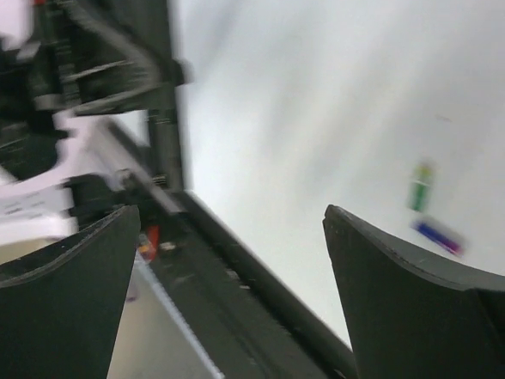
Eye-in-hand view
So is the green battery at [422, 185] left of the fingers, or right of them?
Hmm, right.
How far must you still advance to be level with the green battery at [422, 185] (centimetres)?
Close to 11.5 centimetres.
